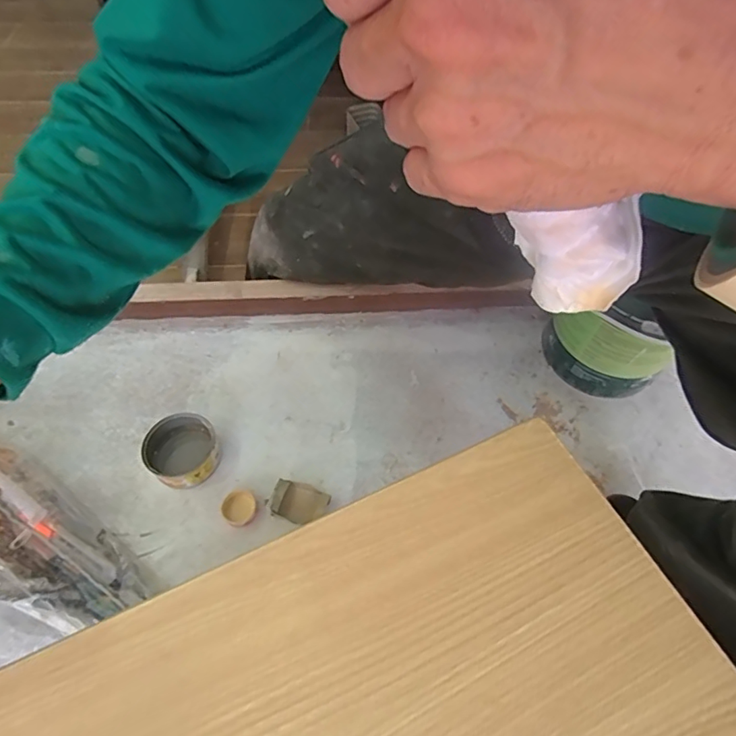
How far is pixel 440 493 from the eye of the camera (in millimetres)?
249

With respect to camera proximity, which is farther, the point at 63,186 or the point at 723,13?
the point at 63,186

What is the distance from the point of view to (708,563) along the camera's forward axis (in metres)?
0.320

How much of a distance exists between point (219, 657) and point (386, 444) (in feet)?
1.477

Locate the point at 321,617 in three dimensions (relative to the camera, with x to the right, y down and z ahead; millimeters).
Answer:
(-20, 108, 216)

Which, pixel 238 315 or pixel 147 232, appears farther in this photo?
pixel 238 315

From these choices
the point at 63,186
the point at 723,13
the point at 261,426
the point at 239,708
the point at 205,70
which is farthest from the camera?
the point at 261,426

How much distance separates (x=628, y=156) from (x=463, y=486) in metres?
0.170

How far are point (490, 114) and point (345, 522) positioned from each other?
0.606 ft

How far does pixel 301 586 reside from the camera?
223 millimetres

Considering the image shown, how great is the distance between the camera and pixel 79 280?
0.857 ft

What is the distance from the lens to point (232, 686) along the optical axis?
0.202 meters

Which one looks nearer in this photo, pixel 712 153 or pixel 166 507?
pixel 712 153

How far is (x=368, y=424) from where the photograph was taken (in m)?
0.663

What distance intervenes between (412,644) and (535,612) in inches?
2.20

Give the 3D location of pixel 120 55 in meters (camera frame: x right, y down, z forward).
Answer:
(-0.133, -0.168, 0.268)

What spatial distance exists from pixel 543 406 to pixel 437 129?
0.611 meters

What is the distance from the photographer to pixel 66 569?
0.497m

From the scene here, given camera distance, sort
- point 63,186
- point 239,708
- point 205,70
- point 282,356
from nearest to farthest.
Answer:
point 239,708
point 63,186
point 205,70
point 282,356

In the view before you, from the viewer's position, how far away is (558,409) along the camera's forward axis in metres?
0.681

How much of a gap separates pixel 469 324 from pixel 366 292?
165mm

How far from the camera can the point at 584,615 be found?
219 mm

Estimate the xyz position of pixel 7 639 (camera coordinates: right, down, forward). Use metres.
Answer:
(-0.352, 0.264, 0.487)
